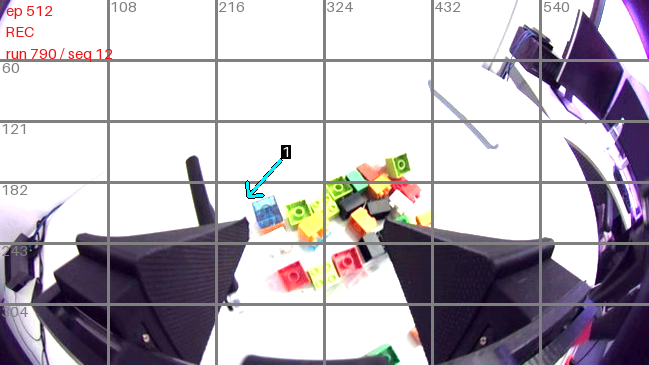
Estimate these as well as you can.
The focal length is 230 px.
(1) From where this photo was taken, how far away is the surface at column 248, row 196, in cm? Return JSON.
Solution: {"result_cm": 27.4}
